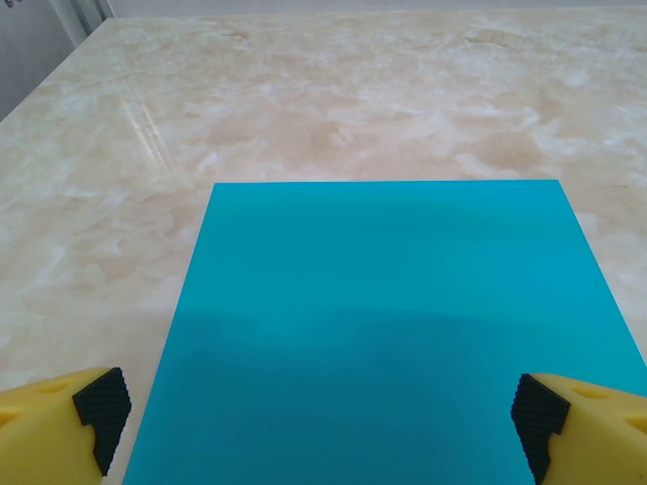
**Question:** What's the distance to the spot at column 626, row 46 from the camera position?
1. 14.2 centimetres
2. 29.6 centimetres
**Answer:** 2.

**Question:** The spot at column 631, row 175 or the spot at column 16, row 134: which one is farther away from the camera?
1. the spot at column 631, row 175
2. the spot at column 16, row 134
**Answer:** 2.

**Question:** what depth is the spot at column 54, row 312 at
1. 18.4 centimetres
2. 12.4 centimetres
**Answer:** 1.

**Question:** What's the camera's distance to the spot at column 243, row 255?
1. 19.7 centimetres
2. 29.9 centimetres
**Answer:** 1.

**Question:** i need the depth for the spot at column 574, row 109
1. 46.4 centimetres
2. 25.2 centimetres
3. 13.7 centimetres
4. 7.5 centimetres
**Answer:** 2.

